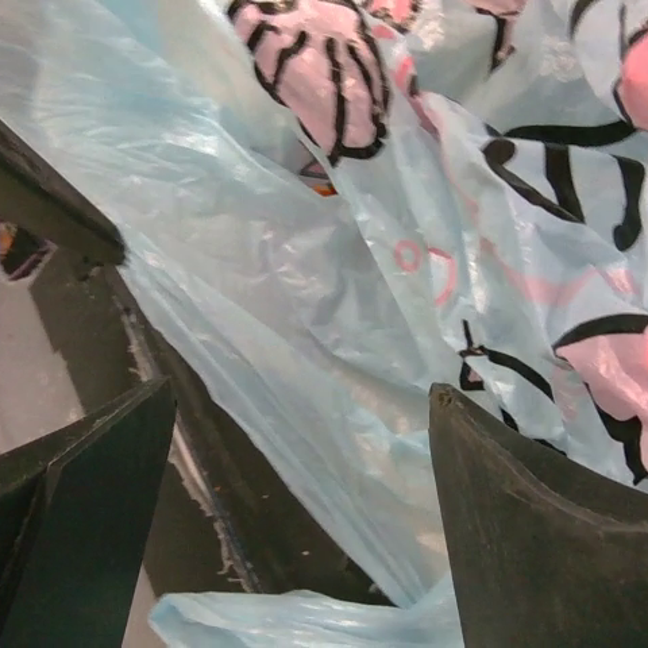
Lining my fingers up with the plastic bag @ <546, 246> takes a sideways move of 4.6 centimetres right.
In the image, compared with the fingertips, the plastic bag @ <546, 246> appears higher.
